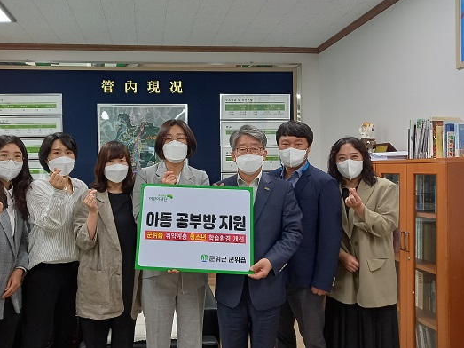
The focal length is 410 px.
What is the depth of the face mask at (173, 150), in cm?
225.0
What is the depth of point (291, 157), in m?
2.185
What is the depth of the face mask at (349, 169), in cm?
230.0
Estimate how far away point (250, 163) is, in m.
2.078
